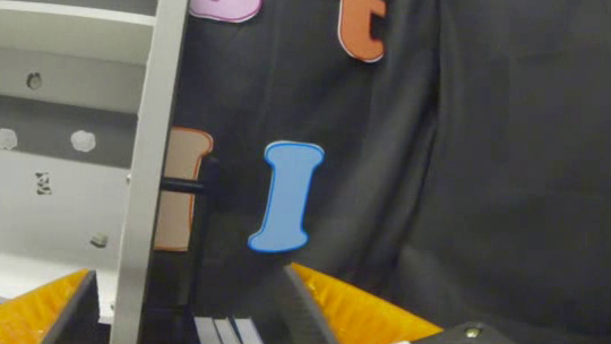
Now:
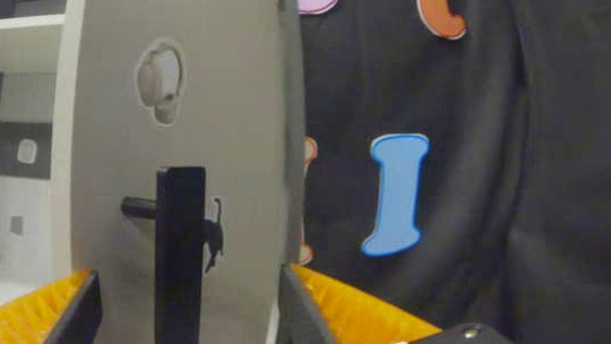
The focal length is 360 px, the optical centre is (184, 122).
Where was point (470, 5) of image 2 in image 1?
[394, 32]
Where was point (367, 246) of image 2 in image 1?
[253, 241]
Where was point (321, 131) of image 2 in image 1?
[219, 128]
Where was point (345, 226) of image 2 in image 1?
[231, 221]
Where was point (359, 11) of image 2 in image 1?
[276, 24]
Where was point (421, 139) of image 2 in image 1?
[317, 150]
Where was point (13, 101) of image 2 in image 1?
out of view
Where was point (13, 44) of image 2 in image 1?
out of view
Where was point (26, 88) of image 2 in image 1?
out of view
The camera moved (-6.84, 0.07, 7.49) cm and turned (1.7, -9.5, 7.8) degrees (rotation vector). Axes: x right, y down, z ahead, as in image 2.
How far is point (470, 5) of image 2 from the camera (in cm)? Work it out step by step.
Match in image 1: (394, 32)
Lens distortion: too large to triangulate
Estimated depth ≈ 64.7 cm
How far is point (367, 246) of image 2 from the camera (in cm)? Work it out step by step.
Match in image 1: (253, 241)
Lens distortion: too large to triangulate
Estimated depth ≈ 68.3 cm
